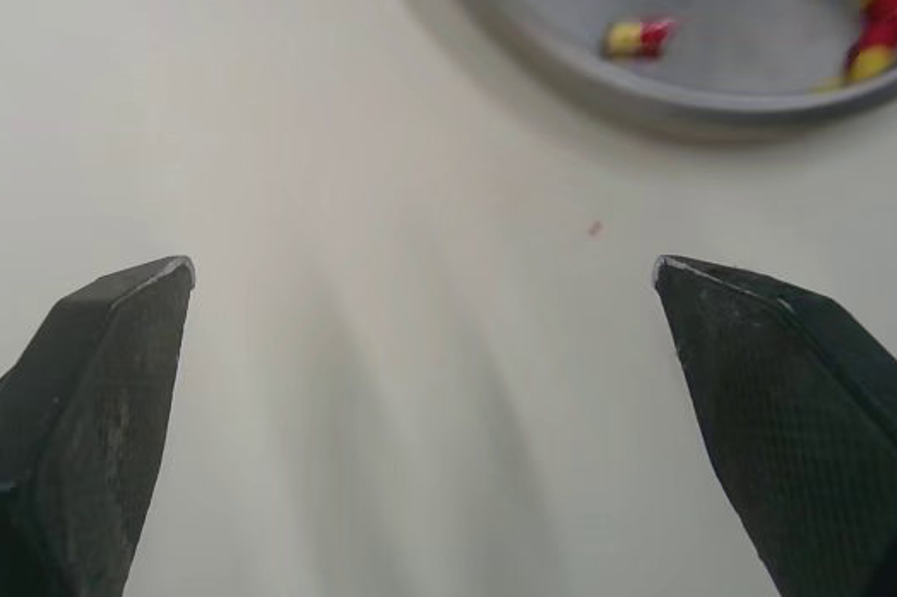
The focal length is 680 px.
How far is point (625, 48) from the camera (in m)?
0.185
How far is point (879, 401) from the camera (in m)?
0.061
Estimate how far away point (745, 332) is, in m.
0.080
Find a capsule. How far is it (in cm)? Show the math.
Location: (630, 38)
Endpoints: (605, 38), (668, 38)
Apparent span = 668 - 605 = 63 px
Physical span ~ 1.7 cm
Distance = focal length * physical span / apparent span = 680 * 1.7 / 63 = 18.3 cm
